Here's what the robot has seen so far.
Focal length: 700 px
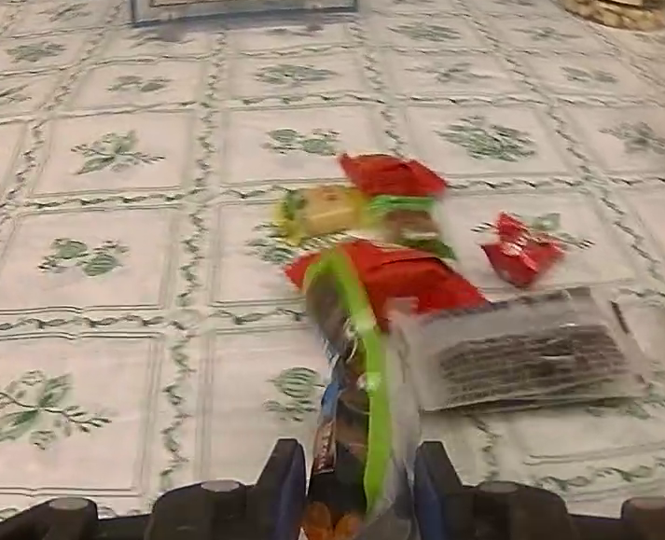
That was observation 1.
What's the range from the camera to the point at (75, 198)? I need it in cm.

About 32.8 cm.

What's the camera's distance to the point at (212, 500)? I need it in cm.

About 9.5 cm.

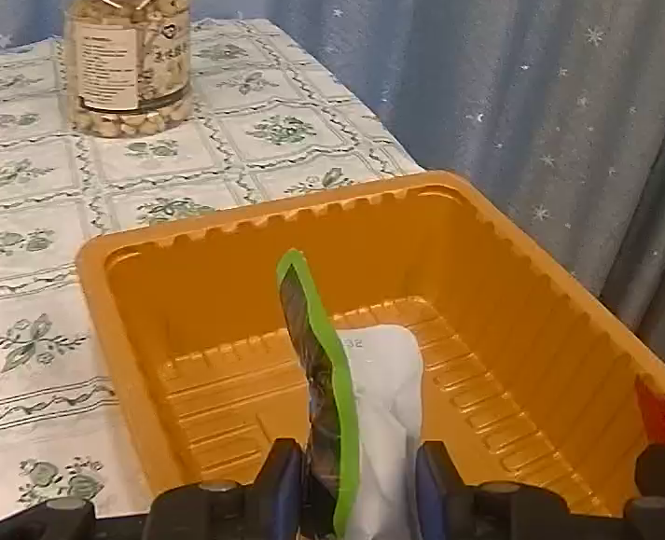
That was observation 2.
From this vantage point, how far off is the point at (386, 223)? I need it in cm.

About 37.1 cm.

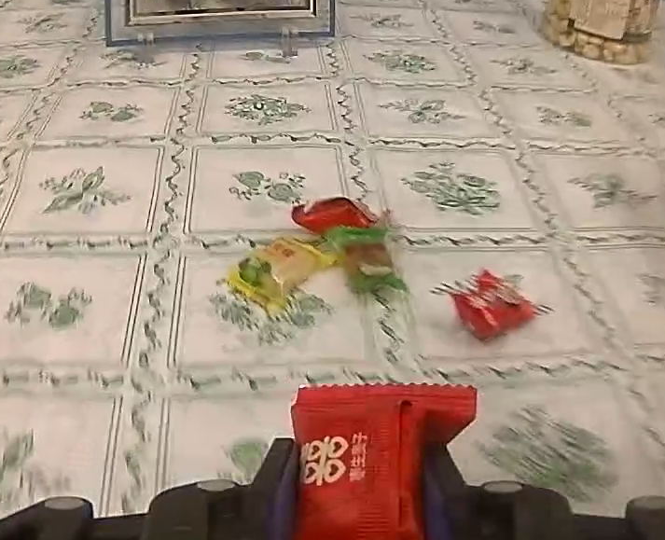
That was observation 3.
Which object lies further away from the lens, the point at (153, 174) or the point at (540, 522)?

The point at (153, 174).

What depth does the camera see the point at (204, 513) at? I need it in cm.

About 9.3 cm.

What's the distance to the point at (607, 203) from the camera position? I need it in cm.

About 37.8 cm.

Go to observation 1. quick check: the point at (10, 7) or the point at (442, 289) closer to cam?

The point at (442, 289).

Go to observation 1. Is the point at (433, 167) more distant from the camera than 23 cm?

Yes.

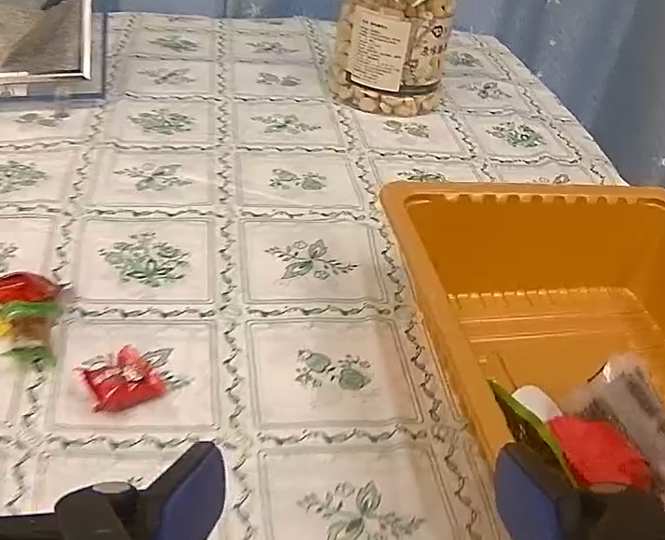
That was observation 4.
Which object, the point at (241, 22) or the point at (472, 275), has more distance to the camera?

The point at (241, 22).

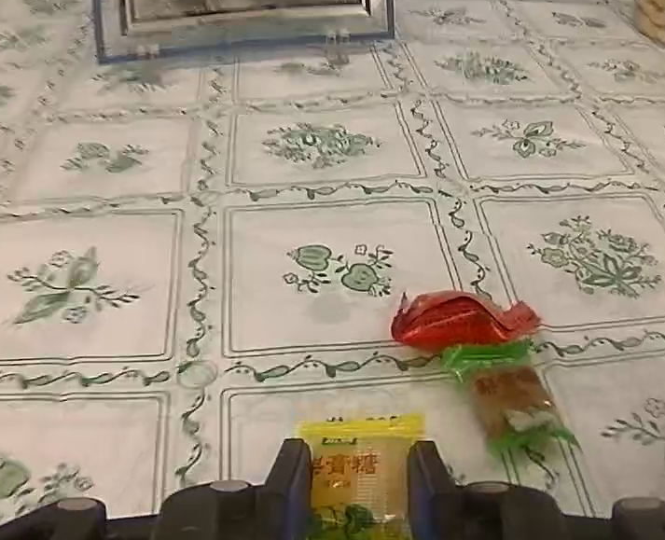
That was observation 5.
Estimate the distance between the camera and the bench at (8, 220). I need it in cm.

About 27.5 cm.

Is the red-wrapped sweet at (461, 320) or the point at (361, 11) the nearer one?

The red-wrapped sweet at (461, 320).

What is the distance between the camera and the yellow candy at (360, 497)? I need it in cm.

About 13.5 cm.

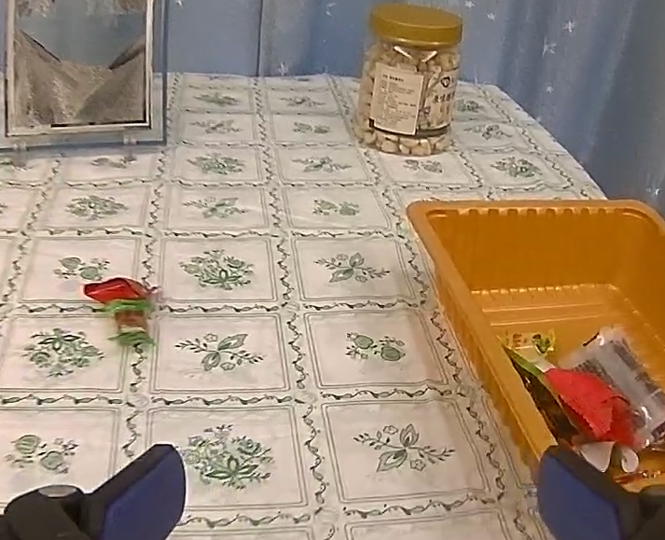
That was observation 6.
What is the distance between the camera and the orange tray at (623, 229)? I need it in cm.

About 52.2 cm.

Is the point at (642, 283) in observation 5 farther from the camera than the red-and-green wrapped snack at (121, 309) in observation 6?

No.

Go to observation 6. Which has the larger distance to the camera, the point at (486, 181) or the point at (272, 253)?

The point at (486, 181).

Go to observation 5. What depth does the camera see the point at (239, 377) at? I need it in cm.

About 21.6 cm.

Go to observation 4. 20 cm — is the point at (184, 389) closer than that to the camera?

No.

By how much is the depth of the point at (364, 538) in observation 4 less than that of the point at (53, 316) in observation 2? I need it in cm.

6.9 cm.

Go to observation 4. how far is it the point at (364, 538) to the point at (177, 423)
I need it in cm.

About 10.3 cm.

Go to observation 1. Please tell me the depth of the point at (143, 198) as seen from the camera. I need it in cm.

About 32.7 cm.

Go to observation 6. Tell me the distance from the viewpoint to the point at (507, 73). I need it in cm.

About 98.6 cm.

